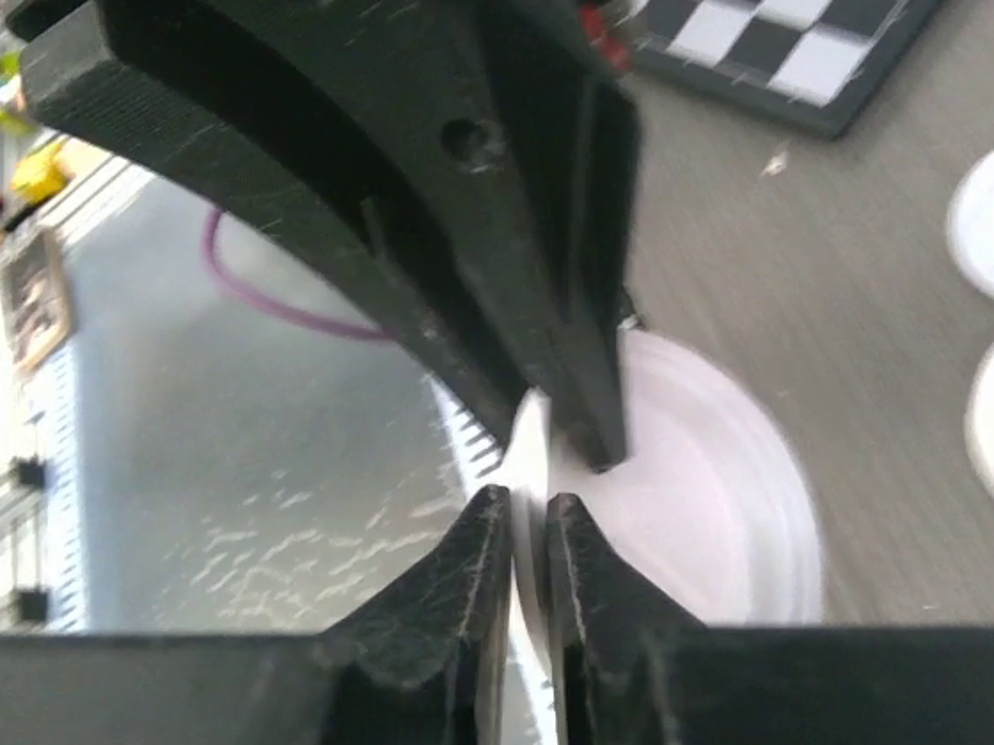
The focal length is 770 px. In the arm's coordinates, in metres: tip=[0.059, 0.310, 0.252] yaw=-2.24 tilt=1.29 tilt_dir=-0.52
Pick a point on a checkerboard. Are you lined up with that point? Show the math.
Checkerboard: pixel (794, 41)
Going straight down, the gripper lands at: (779, 629)
Offset right in the picture: about 0.050 m
Offset up in the picture: about 0.296 m
Picture right, in the arm's axes = (cos(yaw), sin(yaw)) = (cos(-2.24), sin(-2.24)) = (-0.620, -0.784)
Picture up, in the arm's axes = (-sin(yaw), cos(yaw)) = (0.784, -0.620)
Move = offset right * picture right + offset up * picture up = 0.050 * (-0.620, -0.784) + 0.296 * (0.784, -0.620) = (0.201, -0.223) m
Goal = tip + move = (0.059, 0.310) + (0.201, -0.223) = (0.260, 0.087) m
Distance to move = sqrt(0.201^2 + (-0.223)^2) = 0.300 m
Lined up (within 0.02 m)? 0.300 >= 0.02, so no
